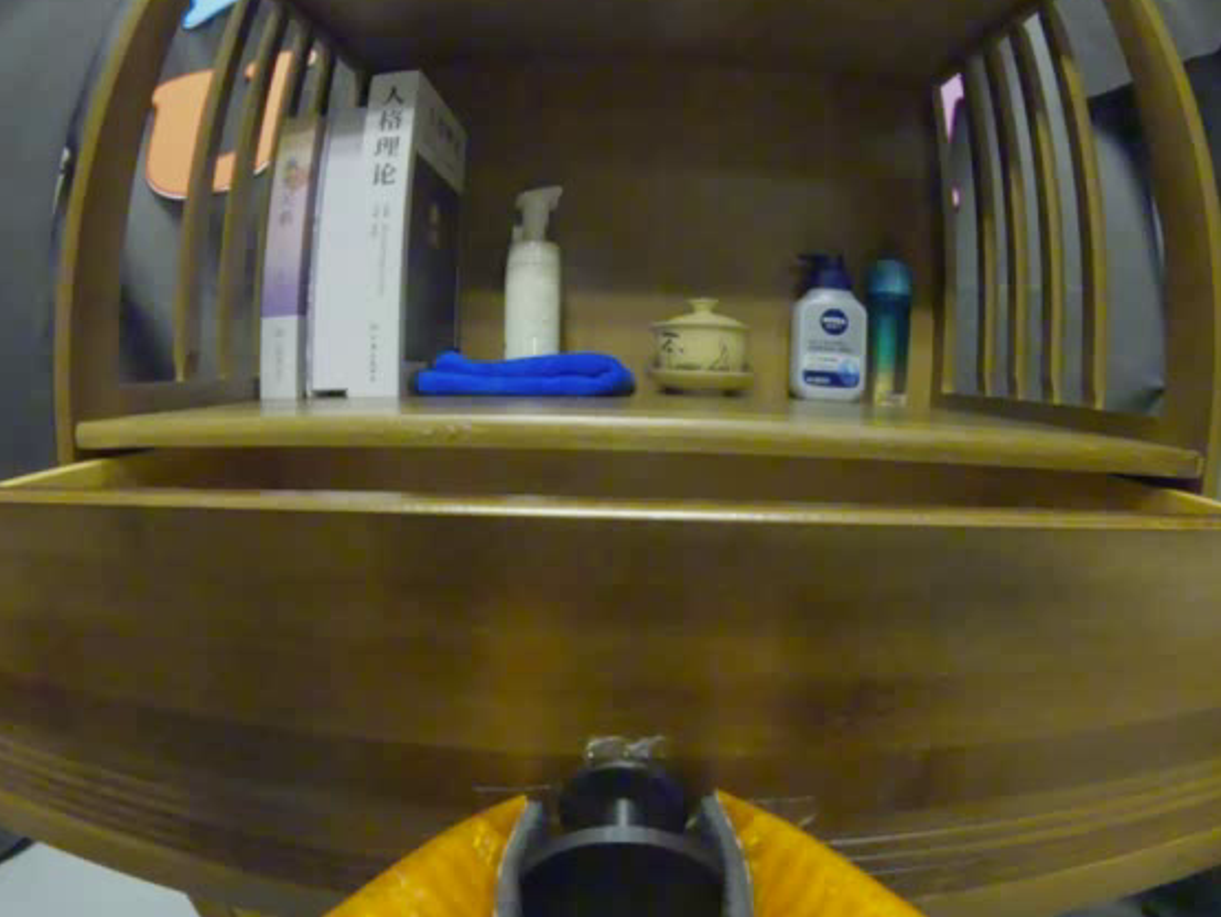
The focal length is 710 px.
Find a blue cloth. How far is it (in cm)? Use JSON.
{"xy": [558, 373], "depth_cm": 45.0}
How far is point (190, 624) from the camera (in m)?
0.132
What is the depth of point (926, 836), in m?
0.144
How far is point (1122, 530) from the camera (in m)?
0.131
